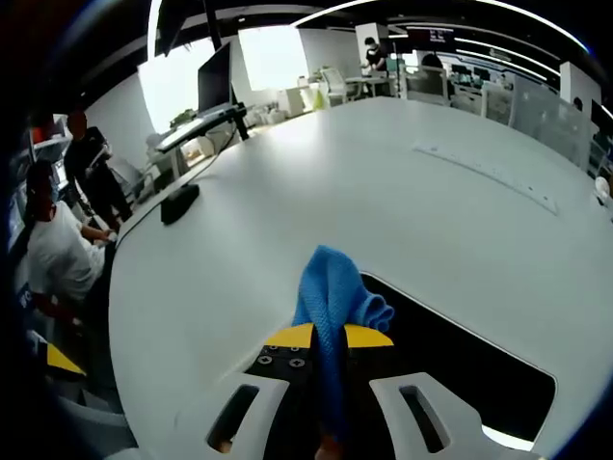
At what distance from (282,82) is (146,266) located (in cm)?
521.8

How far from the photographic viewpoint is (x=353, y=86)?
113.09 inches

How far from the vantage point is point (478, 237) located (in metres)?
0.149

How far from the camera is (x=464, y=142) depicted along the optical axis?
1.014ft

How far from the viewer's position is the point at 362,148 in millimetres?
336

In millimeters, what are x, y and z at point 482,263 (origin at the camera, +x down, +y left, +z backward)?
(29, -156, -130)

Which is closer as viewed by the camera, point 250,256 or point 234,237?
point 250,256

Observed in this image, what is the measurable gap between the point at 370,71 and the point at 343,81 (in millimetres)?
1208

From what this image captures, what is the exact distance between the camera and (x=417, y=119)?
0.446 metres

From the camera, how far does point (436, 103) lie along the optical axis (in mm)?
1310

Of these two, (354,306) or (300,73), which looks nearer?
(354,306)

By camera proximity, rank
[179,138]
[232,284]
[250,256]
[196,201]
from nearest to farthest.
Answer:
[232,284]
[250,256]
[196,201]
[179,138]

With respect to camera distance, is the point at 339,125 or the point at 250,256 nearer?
the point at 250,256

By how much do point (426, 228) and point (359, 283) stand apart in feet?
0.354

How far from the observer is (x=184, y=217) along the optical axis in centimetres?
29.9

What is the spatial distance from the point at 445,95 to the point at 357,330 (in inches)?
80.51

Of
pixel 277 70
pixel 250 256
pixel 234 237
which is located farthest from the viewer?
pixel 277 70

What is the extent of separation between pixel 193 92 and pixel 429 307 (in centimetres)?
454.4

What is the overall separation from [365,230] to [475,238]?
4.58 inches

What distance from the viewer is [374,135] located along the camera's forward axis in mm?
377

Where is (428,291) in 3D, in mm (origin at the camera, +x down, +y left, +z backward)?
(47, -93, -131)

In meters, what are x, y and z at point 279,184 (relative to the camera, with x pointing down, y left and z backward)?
(-0.066, 0.041, -0.293)

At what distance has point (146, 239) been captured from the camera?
28.7 cm
